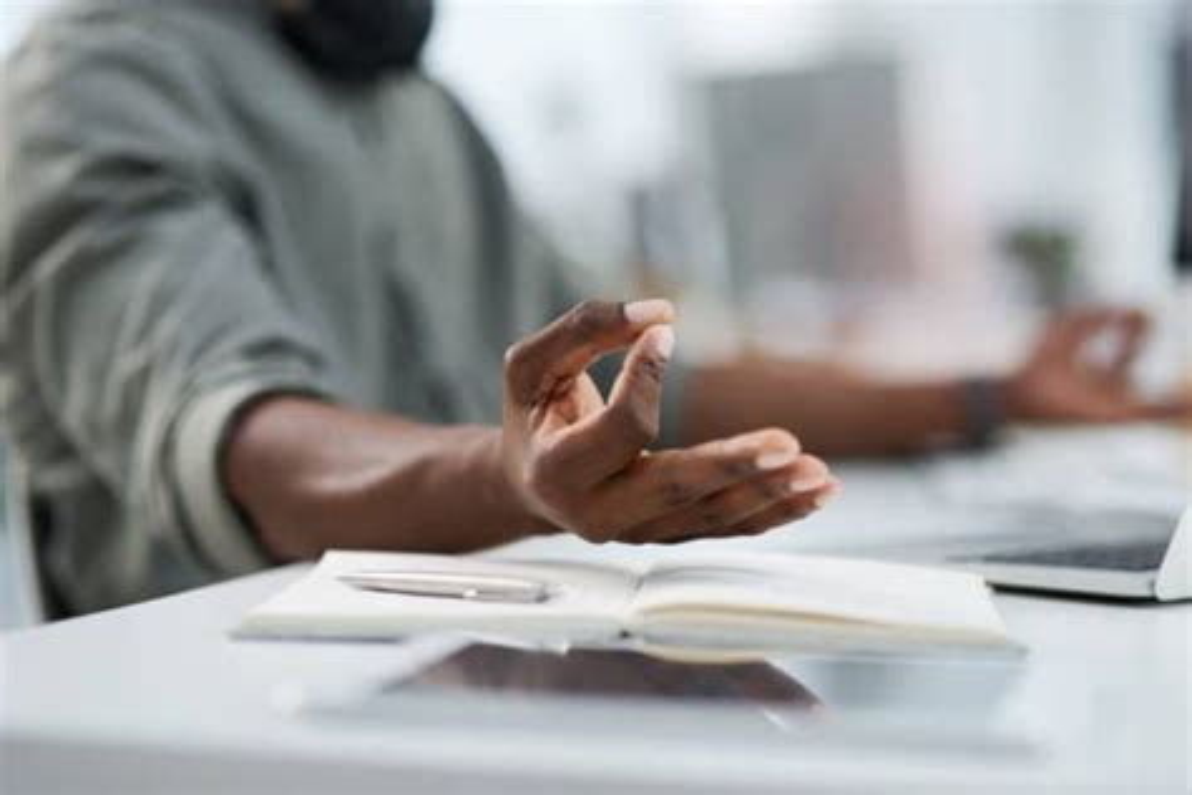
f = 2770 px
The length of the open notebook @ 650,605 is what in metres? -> 0.38
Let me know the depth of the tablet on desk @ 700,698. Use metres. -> 1.27
